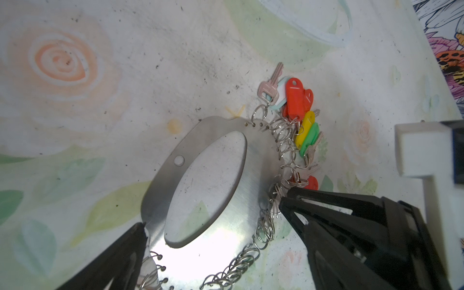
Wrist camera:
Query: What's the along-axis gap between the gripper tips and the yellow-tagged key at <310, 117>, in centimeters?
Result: Approximately 13.1 cm.
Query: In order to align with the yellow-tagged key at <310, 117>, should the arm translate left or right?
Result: Should be right.
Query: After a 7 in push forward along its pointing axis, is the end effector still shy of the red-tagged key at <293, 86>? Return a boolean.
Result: false
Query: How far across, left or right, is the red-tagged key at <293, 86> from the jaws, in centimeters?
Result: Probably 8.3 cm right.
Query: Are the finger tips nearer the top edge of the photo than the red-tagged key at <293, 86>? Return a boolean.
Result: False.
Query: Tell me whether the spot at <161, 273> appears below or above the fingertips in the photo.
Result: The spot at <161, 273> appears below the fingertips in the photo.
